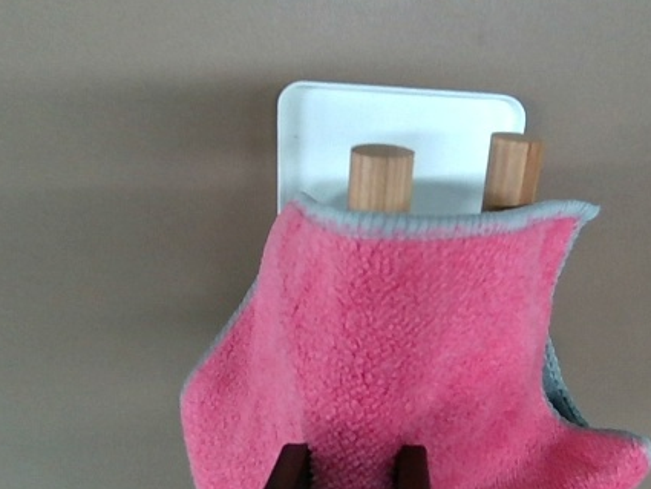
- Estimate depth: the cloth at <418, 342>. I need it in millimetres.
- 144 millimeters
- For this photo, is the surface at <388, 261> or the surface at <354, 55> closer to the camera?
- the surface at <388, 261>
- How far from the camera would you say the surface at <489, 475> is (millimetres)?
- 175 millimeters
